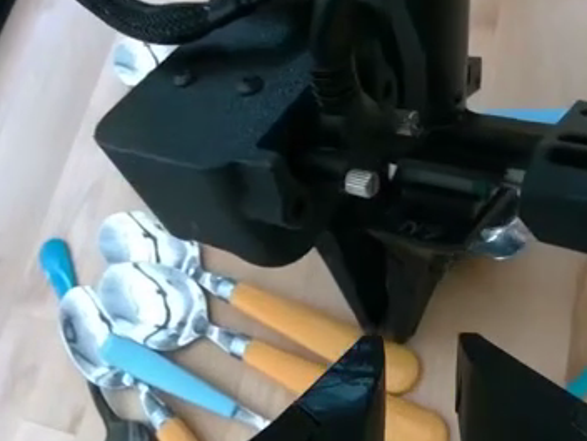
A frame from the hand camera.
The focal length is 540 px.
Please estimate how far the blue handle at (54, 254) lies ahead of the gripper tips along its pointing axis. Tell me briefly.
About 8.6 inches, forward only.
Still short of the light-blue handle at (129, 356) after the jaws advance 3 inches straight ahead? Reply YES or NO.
YES.
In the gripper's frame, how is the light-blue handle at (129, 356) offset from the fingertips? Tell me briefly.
Go 5.0 inches left, 3.1 inches down and 5.5 inches forward.
